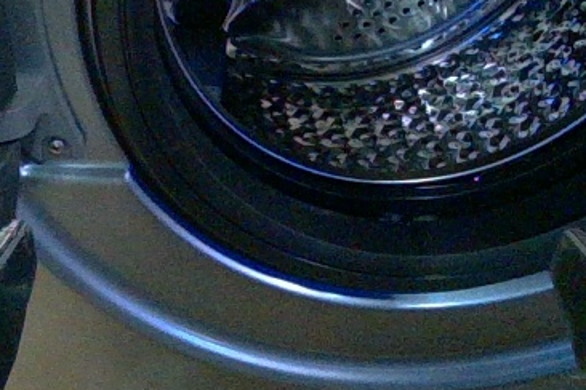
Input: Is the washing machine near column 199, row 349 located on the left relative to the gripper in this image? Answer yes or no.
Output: yes
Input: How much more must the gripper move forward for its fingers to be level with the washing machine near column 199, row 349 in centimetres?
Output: 21 cm
